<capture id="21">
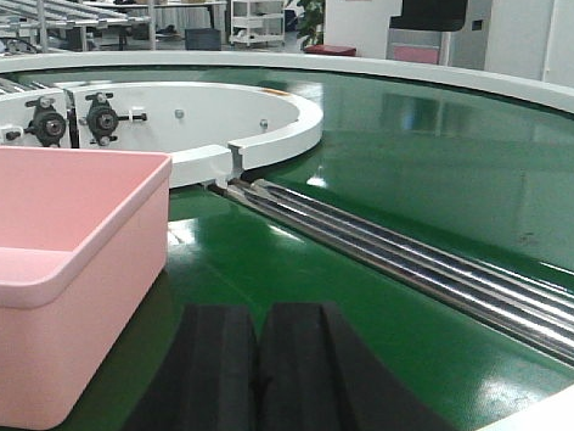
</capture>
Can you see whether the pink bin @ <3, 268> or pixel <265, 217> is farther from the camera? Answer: pixel <265, 217>
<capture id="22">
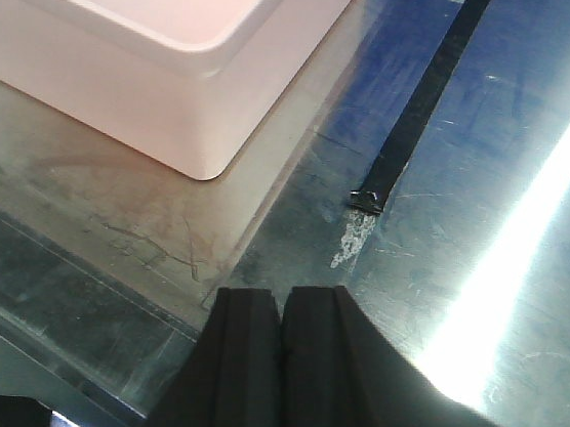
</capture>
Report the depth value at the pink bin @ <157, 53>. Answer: approximately 18.2cm
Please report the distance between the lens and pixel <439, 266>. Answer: approximately 24.6cm
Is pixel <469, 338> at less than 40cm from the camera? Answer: yes
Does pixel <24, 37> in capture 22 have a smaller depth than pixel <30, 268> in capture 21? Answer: yes
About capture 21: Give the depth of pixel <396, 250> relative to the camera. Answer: approximately 58.1cm
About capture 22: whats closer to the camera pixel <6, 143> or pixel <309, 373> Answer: pixel <309, 373>
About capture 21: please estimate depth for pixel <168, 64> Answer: approximately 161.1cm
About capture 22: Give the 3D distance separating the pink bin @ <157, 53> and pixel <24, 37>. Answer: approximately 8.5cm
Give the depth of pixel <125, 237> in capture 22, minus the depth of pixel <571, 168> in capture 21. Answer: -57.3cm
